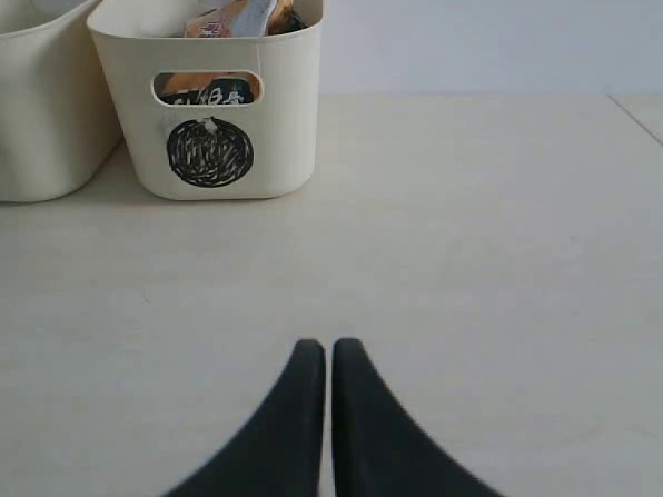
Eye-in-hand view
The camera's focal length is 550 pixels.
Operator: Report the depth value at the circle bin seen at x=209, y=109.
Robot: The distance from the camera to the circle bin seen at x=209, y=109 is 41 centimetres.
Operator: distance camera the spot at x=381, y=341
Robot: The distance from the camera to the spot at x=381, y=341 is 35 centimetres.
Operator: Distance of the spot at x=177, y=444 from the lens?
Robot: Looking through the camera, the spot at x=177, y=444 is about 29 centimetres away.
